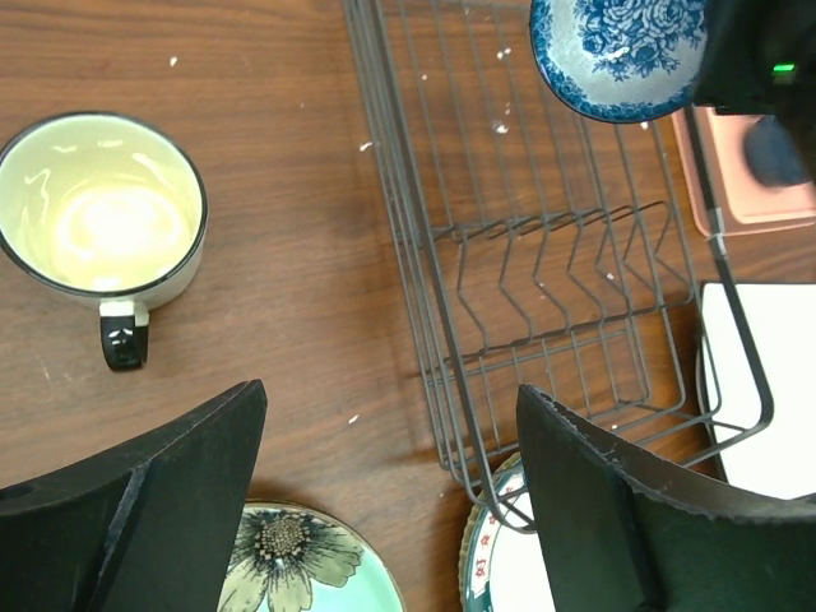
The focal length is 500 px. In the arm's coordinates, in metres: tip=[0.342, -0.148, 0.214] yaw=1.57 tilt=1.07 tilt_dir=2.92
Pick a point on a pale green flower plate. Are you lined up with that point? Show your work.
Pale green flower plate: at (298, 560)
Where the gripper would land if lowered vertically: (287, 397)
Error right in the image ~ 0.008 m
Error up in the image ~ -0.096 m
Image right, in the arm's axes = (cos(yaw), sin(yaw)) = (cos(1.57), sin(1.57)) = (0.001, 1.000)
Image up, in the arm's axes = (-sin(yaw), cos(yaw)) = (-1.000, 0.001)
Move = error right * image right + error up * image up = 0.008 * (0.001, 1.000) + (-0.096) * (-1.000, 0.001) = (0.096, 0.008) m
Goal = tip + move = (0.342, -0.148) + (0.096, 0.008) = (0.438, -0.140) m
Distance to move = sqrt(0.096**2 + 0.008**2) = 0.096 m
Lined up (within 0.02 m)? 0.096 >= 0.02, so no
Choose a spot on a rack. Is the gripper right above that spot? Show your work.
Rack: at (539, 223)
Where the gripper would land if lowered vertically: (287, 397)
Error right in the image ~ 0.212 m
Error up in the image ~ 0.154 m
Image right, in the arm's axes = (cos(yaw), sin(yaw)) = (cos(1.57), sin(1.57)) = (0.001, 1.000)
Image up, in the arm's axes = (-sin(yaw), cos(yaw)) = (-1.000, 0.001)
Move = error right * image right + error up * image up = 0.212 * (0.001, 1.000) + 0.154 * (-1.000, 0.001) = (-0.154, 0.212) m
Goal = tip + move = (0.342, -0.148) + (-0.154, 0.212) = (0.188, 0.064) m
Distance to move = sqrt((-0.154)**2 + 0.212**2) = 0.262 m
Lined up (within 0.02 m)? 0.262 >= 0.02, so no
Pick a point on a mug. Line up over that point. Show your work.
Mug: at (103, 198)
Where the gripper would land if lowered vertically: (287, 397)
Error right in the image ~ -0.116 m
Error up in the image ~ 0.116 m
Image right, in the arm's axes = (cos(yaw), sin(yaw)) = (cos(1.57), sin(1.57)) = (0.001, 1.000)
Image up, in the arm's axes = (-sin(yaw), cos(yaw)) = (-1.000, 0.001)
Move = error right * image right + error up * image up = -0.116 * (0.001, 1.000) + 0.116 * (-1.000, 0.001) = (-0.116, -0.116) m
Goal = tip + move = (0.342, -0.148) + (-0.116, -0.116) = (0.226, -0.264) m
Distance to move = sqrt((-0.116)**2 + (-0.116)**2) = 0.164 m
Lined up to begin with (within 0.02 m)? 0.164 >= 0.02, so no
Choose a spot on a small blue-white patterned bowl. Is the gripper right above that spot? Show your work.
Small blue-white patterned bowl: at (619, 60)
Where the gripper would land if lowered vertically: (287, 397)
Error right in the image ~ 0.180 m
Error up in the image ~ 0.215 m
Image right, in the arm's axes = (cos(yaw), sin(yaw)) = (cos(1.57), sin(1.57)) = (0.001, 1.000)
Image up, in the arm's axes = (-sin(yaw), cos(yaw)) = (-1.000, 0.001)
Move = error right * image right + error up * image up = 0.180 * (0.001, 1.000) + 0.215 * (-1.000, 0.001) = (-0.215, 0.180) m
Goal = tip + move = (0.342, -0.148) + (-0.215, 0.180) = (0.127, 0.032) m
Distance to move = sqrt((-0.215)**2 + 0.180**2) = 0.280 m
Lined up (within 0.02 m)? 0.280 >= 0.02, so no
